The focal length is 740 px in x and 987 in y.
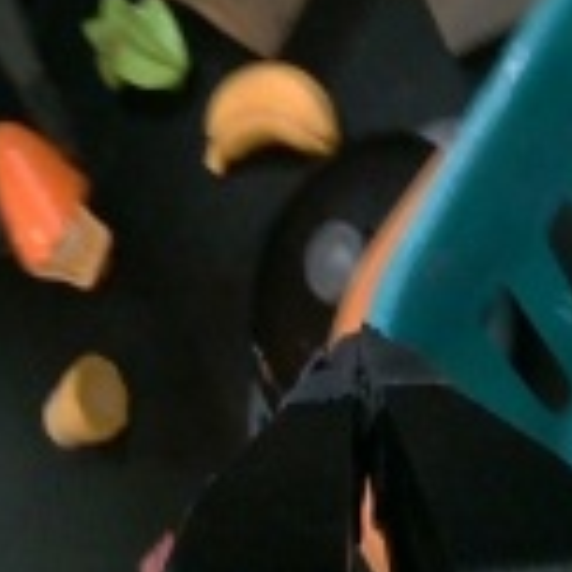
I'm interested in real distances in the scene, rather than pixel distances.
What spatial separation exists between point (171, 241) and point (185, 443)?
0.334 ft

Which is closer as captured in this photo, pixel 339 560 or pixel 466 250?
pixel 339 560

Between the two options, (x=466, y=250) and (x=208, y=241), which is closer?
(x=466, y=250)

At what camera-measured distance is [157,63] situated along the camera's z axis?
1.559 ft

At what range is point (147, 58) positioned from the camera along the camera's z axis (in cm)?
47.6

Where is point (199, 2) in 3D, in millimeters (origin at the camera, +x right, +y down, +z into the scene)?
(-54, -134, 466)

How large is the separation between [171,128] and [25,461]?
0.19 m

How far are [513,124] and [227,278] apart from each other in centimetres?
25.5

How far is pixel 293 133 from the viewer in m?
0.40

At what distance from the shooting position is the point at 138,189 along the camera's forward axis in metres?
0.50

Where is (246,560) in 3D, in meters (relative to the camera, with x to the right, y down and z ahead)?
(-0.004, 0.021, 0.077)

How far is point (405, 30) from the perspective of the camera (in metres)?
0.41

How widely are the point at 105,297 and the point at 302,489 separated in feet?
1.36

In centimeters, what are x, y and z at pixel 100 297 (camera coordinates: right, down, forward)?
(-12.0, 0.6, 48.8)

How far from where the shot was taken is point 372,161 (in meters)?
0.32

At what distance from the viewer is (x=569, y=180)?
0.759 ft

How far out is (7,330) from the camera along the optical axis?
0.53 metres

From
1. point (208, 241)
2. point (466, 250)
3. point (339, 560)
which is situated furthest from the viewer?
point (208, 241)

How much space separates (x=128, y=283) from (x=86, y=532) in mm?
117

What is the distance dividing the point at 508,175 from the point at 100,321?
33.2 cm

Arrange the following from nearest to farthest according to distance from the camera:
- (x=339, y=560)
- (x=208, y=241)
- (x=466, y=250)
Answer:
(x=339, y=560) → (x=466, y=250) → (x=208, y=241)

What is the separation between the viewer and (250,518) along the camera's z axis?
0.08 metres
